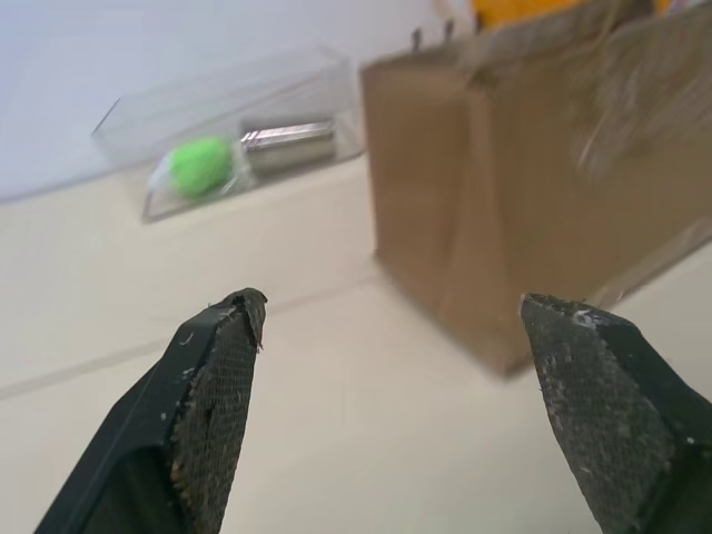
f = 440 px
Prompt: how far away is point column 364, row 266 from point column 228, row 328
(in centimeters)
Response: 23.5 cm

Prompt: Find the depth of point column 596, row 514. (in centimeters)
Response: 7.2 cm

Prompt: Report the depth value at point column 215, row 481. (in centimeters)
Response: 7.0 cm

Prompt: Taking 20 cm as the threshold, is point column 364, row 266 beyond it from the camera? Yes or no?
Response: Yes

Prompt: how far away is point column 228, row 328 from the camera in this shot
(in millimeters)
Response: 81 mm

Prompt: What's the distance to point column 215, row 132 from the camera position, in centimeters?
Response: 45.0 cm

